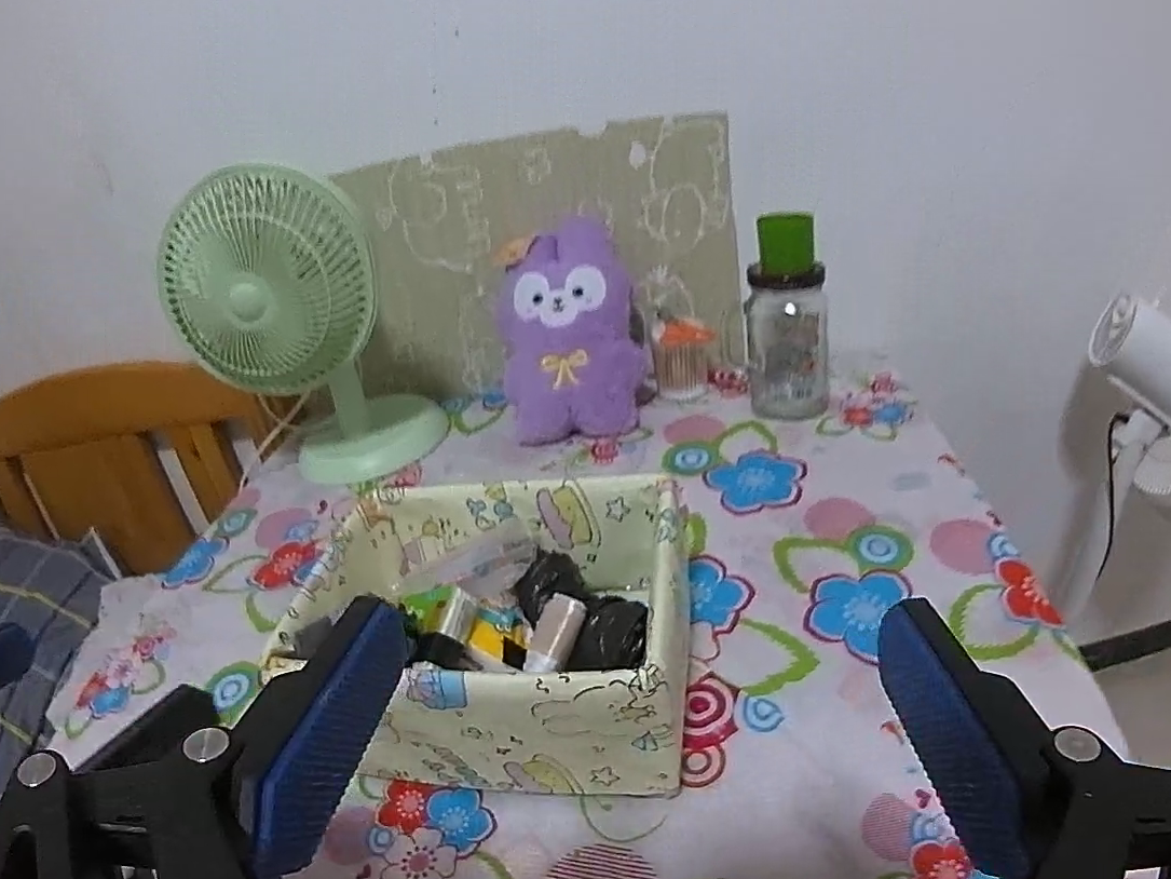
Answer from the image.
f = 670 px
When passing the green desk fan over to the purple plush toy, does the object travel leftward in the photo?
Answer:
no
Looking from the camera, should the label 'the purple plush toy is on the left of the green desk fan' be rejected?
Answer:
yes
